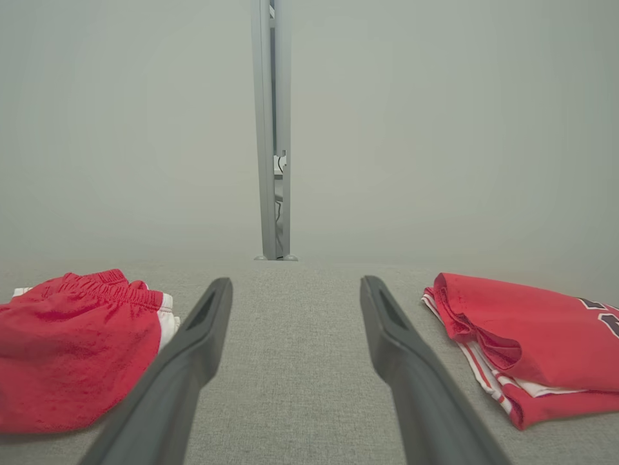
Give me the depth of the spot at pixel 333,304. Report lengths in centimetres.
Approximately 37.8 centimetres
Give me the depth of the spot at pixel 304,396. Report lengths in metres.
Approximately 0.246 metres
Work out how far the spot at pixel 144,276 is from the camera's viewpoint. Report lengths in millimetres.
Approximately 431 millimetres
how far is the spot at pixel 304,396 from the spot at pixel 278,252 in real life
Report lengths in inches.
Approximately 24.3 inches
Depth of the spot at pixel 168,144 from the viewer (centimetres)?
Approximately 75.0 centimetres
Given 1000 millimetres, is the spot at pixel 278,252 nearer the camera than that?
Yes
